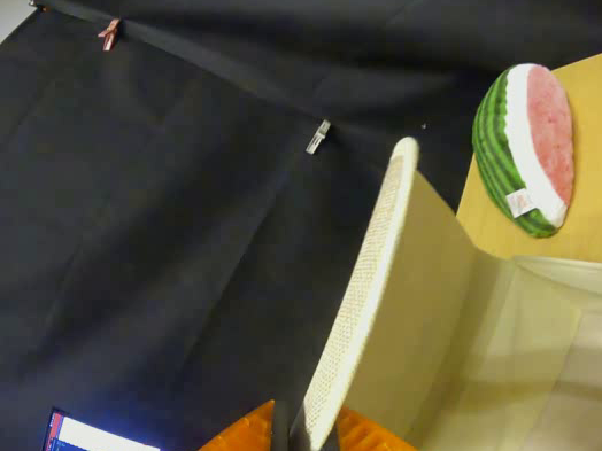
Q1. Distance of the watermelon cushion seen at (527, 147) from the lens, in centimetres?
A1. 40.9 cm

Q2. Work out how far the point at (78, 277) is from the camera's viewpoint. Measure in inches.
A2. 33.1 in

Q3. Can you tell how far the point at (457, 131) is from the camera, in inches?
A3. 34.4 in

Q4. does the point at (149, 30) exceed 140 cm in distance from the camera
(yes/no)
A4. no

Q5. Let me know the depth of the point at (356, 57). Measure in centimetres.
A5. 80.0 cm

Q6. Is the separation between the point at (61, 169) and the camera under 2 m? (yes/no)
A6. yes

